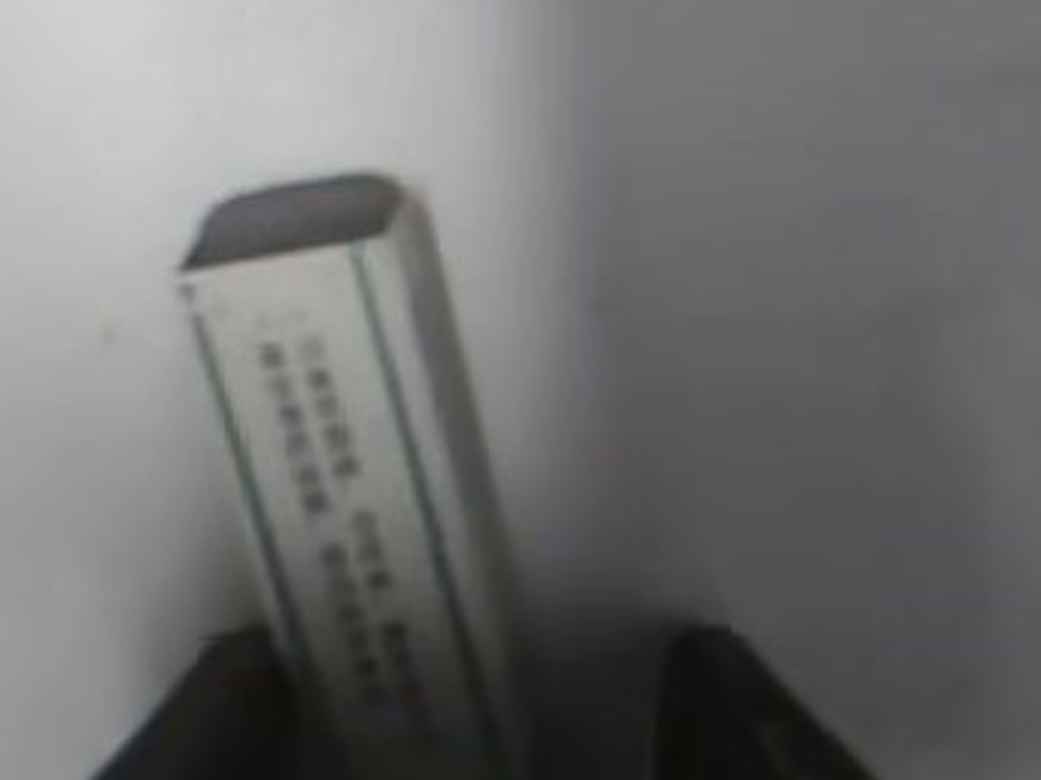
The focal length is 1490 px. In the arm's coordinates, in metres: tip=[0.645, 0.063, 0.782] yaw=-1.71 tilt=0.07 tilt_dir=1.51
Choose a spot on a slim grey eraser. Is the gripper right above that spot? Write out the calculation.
Slim grey eraser: at (371, 553)
Spot straight below the gripper: (469, 734)
Error right in the picture ≈ -0.007 m
Error up in the picture ≈ 0.020 m
Picture right, in the arm's axes = (cos(yaw), sin(yaw)) = (cos(-1.71), sin(-1.71)) = (-0.139, -0.990)
Picture up, in the arm's axes = (-sin(yaw), cos(yaw)) = (0.990, -0.139)
Move = error right × picture right + error up × picture up = -0.007 × (-0.139, -0.990) + 0.020 × (0.990, -0.139) = (0.021, 0.004) m
Goal = tip + move = (0.645, 0.063) + (0.021, 0.004) = (0.666, 0.067) m
Length of the move = √(0.021² + 0.004²) = 0.021 m
Lined up (within 0.02 m)? 0.021 ≥ 0.02, so no
